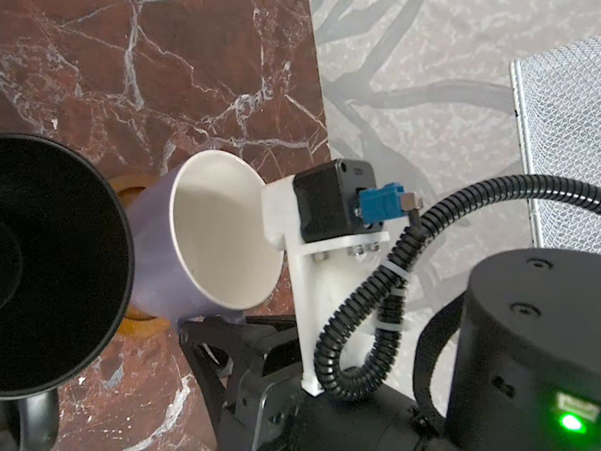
How far back is the amber coaster at (139, 329) relative to point (69, 282), as seen by the camera in cm?

8.6 cm

If I'm looking through this camera, how far away is the black cup at (3, 268) in cm?

20.6 cm

Estimate, in the real 3D scene, the distance from the black cup at (3, 268) to the amber coaster at (139, 329). Report lengths in cm.

10.0 cm

Point (477, 397) is how far from the camera in cm?

12.6 cm

